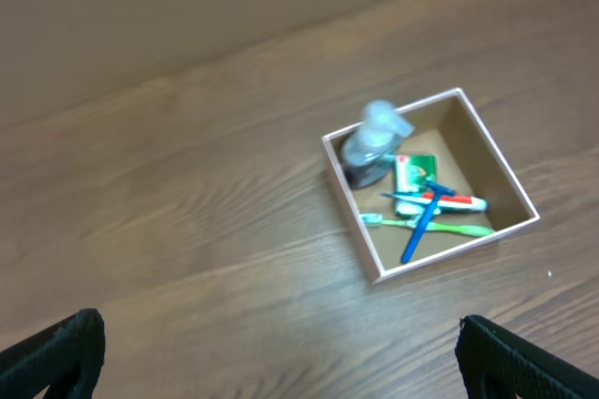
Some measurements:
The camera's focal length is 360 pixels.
(1) What's the lateral misalignment of the bottle at (369, 144) relative to the jaws in centimeters?
Solution: 9.9 cm right.
(2) what's the forward distance to the bottle at (369, 144) from the fingertips along the gripper's axis
Answer in centimeters.
Solution: 33.7 cm.
